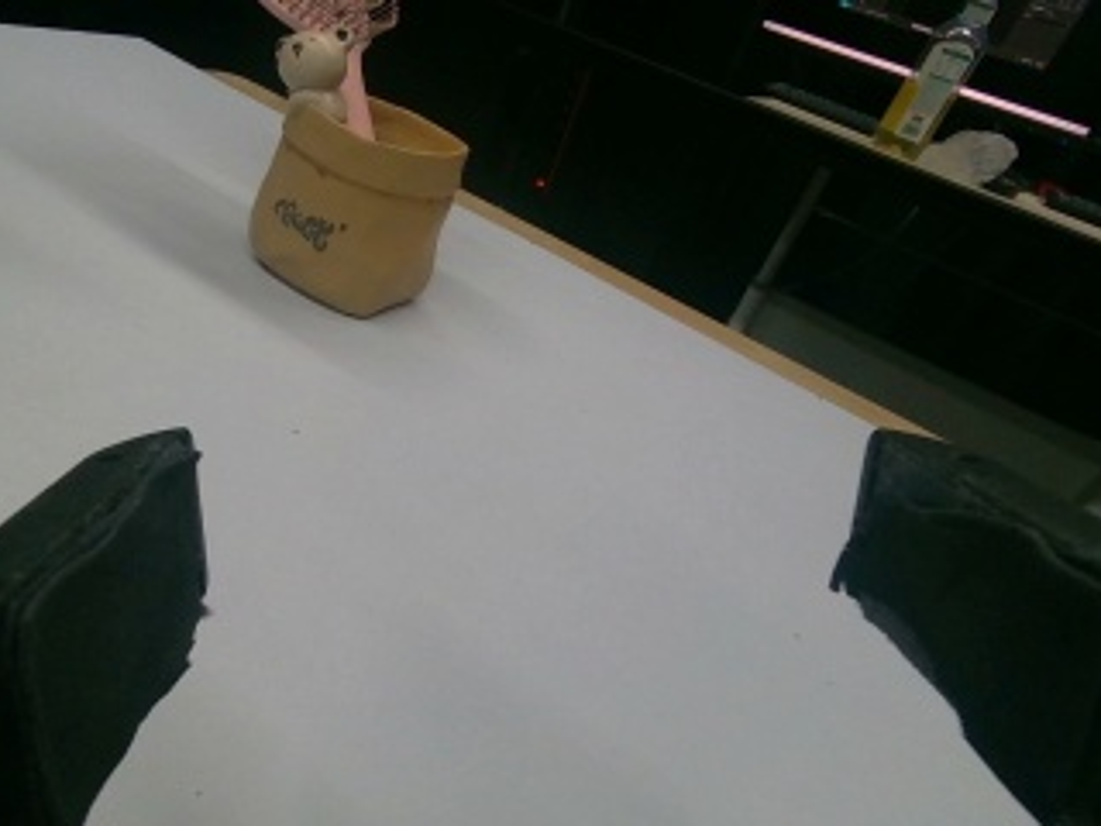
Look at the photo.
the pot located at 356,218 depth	30.5 cm
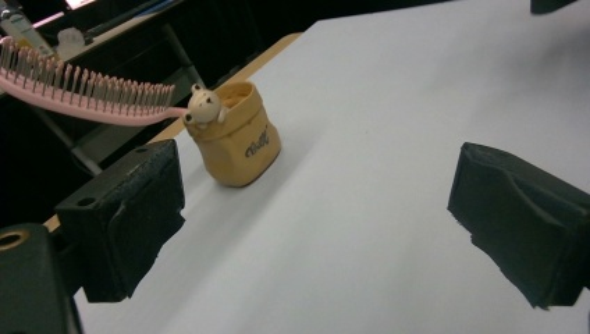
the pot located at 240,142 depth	27.9 cm
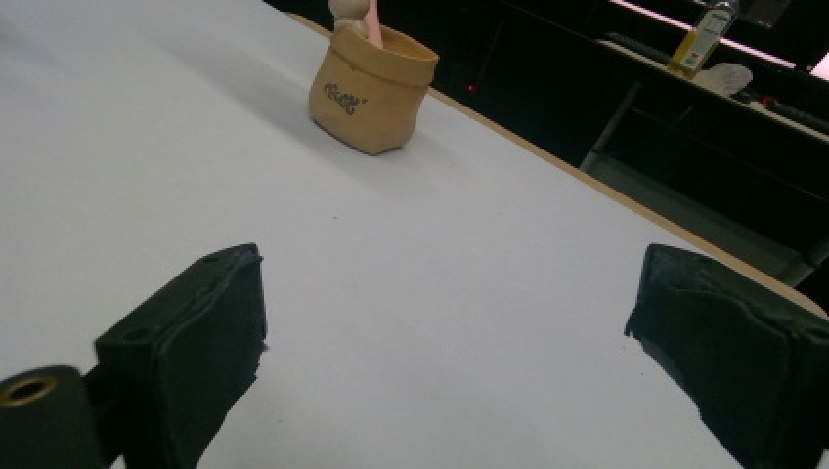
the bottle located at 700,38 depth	106.1 cm
